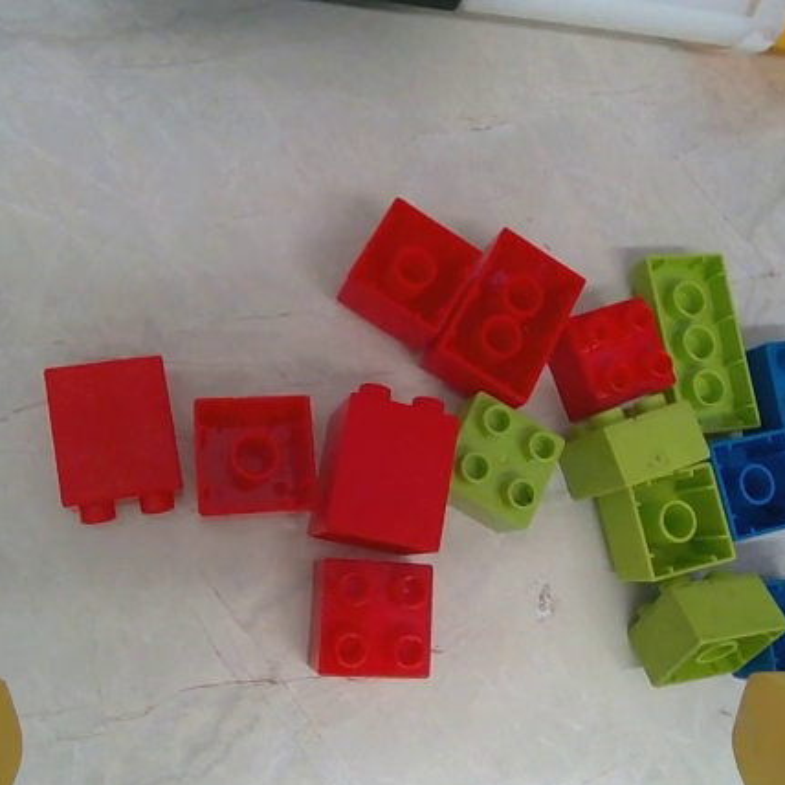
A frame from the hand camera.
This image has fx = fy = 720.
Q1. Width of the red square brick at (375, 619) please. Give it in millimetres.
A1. About 33 mm.

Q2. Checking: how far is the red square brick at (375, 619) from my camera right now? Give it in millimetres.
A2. 198 mm.

